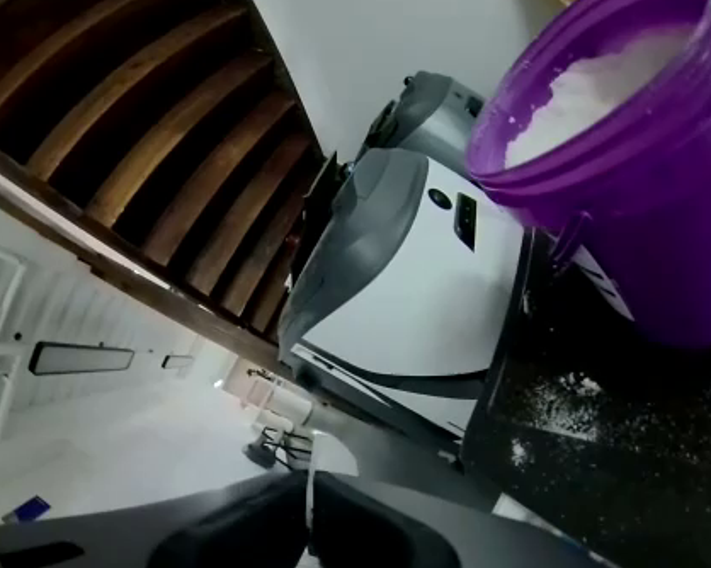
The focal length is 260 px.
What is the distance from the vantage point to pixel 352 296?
1.363 ft

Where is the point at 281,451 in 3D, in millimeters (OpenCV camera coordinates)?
(-987, 2290, 2936)

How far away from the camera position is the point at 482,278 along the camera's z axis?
44.2cm

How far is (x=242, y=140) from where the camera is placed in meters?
1.155

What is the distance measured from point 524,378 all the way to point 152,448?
2853 millimetres

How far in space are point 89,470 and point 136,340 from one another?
1.594m

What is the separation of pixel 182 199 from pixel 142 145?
28.4cm

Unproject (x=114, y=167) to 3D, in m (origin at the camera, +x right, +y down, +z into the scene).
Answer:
(-0.847, -0.493, 0.705)

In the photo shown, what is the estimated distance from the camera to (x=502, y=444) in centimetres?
18.0

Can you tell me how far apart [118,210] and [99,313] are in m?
1.640

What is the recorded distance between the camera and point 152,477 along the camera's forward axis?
1278mm

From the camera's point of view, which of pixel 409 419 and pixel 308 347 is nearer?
pixel 308 347

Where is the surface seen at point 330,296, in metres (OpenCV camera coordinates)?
(-0.041, 0.021, 0.437)

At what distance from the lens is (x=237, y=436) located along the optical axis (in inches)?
110.23

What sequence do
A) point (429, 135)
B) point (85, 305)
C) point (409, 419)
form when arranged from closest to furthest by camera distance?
point (409, 419) → point (429, 135) → point (85, 305)

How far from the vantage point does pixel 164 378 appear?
3312mm

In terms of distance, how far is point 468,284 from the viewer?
1.420 feet

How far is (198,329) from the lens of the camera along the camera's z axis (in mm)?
1275

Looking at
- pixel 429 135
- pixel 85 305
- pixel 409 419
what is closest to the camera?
pixel 409 419

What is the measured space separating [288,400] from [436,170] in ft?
12.445

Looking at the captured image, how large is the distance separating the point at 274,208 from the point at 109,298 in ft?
5.428

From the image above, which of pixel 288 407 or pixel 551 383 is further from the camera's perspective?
pixel 288 407
